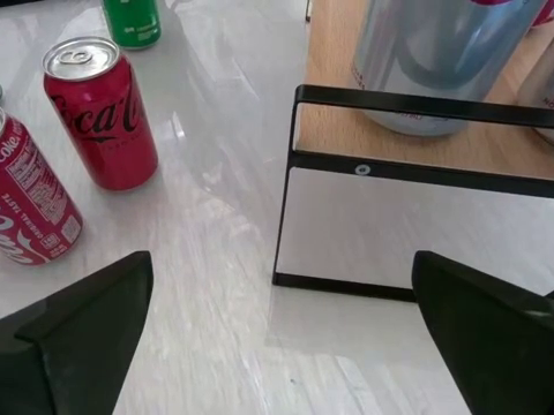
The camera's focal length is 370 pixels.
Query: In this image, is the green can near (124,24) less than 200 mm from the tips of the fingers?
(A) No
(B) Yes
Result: A
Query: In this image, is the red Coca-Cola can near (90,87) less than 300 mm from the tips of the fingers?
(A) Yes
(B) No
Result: A
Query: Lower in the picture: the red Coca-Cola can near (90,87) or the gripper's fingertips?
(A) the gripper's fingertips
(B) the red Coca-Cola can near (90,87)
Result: A
